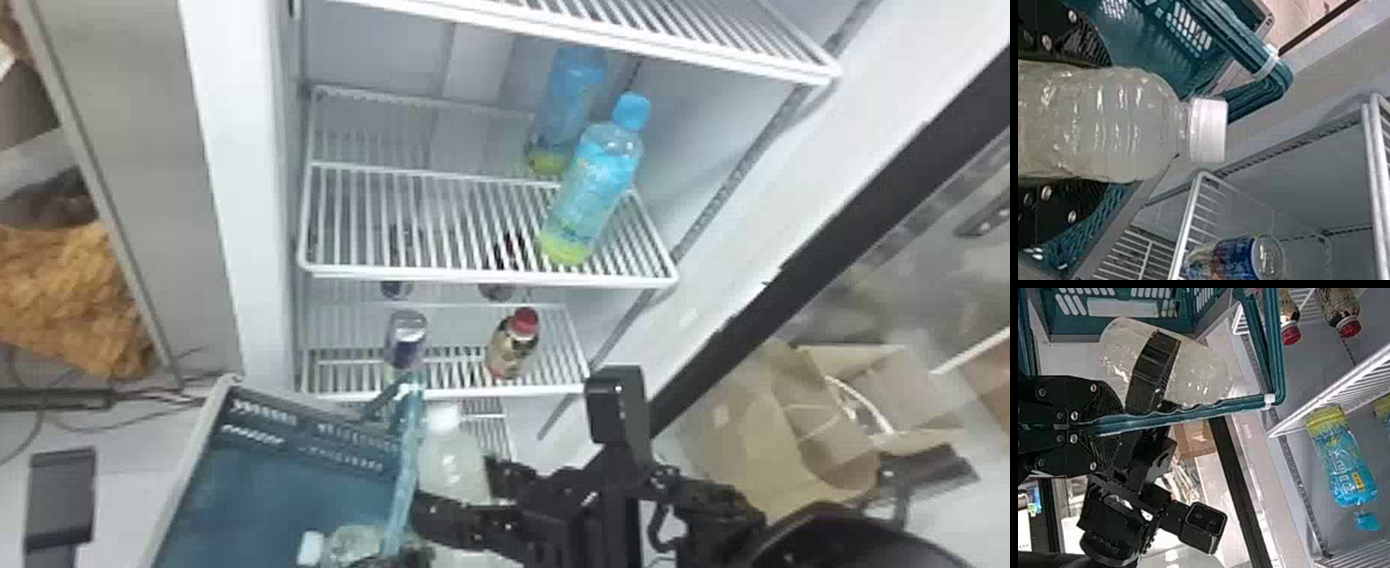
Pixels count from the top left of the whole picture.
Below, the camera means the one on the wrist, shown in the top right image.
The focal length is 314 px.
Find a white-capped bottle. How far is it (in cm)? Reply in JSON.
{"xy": [1119, 123], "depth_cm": 13.8}
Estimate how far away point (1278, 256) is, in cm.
33.8
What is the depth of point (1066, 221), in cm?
13.9
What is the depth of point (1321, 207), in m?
0.524
